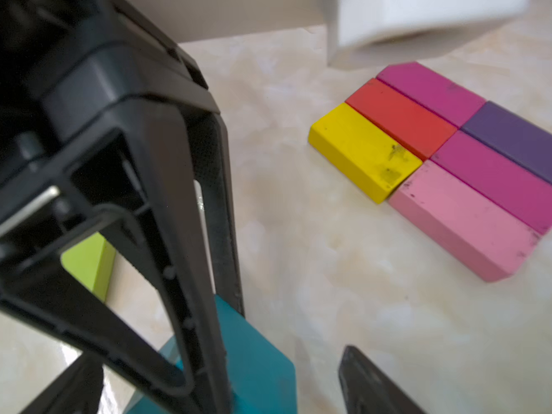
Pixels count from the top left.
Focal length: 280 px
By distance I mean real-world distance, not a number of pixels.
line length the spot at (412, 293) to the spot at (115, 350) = 5.8 inches.
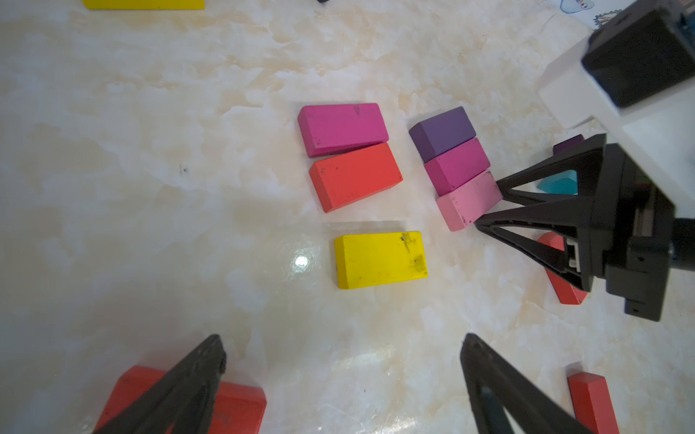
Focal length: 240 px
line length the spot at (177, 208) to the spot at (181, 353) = 2.6 inches.
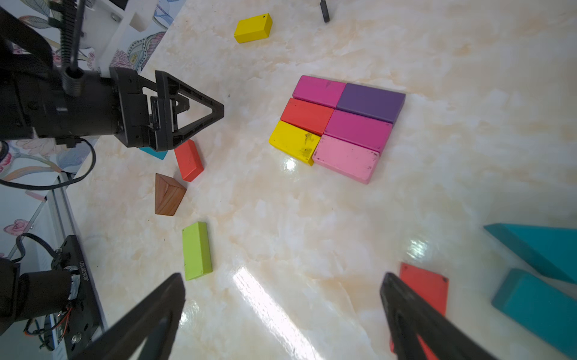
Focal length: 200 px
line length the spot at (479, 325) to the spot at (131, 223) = 17.5 inches.
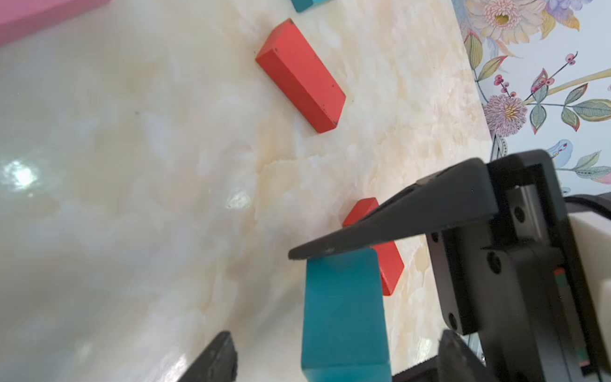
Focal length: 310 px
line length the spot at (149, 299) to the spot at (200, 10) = 4.8 inches.
